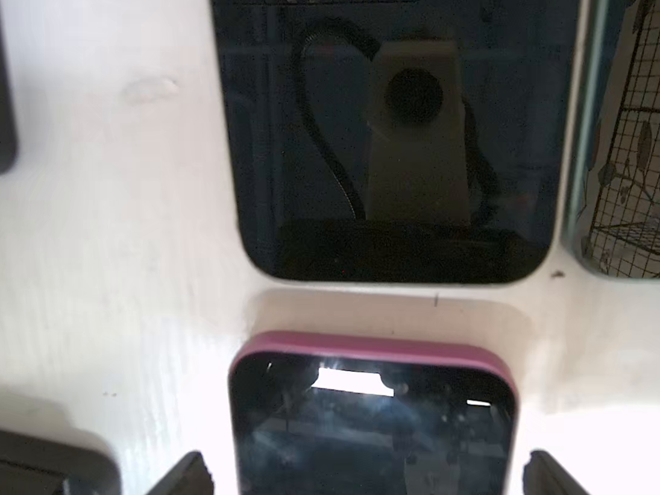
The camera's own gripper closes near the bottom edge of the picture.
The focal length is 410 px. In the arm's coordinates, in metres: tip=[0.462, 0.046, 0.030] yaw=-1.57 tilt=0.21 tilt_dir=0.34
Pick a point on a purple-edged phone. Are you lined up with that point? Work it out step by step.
Purple-edged phone: pixel (375, 425)
Where the gripper would land: (366, 443)
Gap right in the image: about 0.002 m
Gap up in the image: about 0.005 m
Image right, in the arm's axes = (cos(yaw), sin(yaw)) = (cos(-1.57), sin(-1.57)) = (0.001, -1.000)
Image up, in the arm's axes = (-sin(yaw), cos(yaw)) = (1.000, 0.001)
Move = gap right * image right + gap up * image up = 0.002 * (0.001, -1.000) + 0.005 * (1.000, 0.001) = (0.005, -0.002) m
Target = tip + move = (0.462, 0.046) + (0.005, -0.002) = (0.467, 0.044) m
Length of the move = sqrt(0.005^2 + (-0.002)^2) = 0.005 m
Lined up (within 0.02 m)? 0.005 < 0.02, so yes
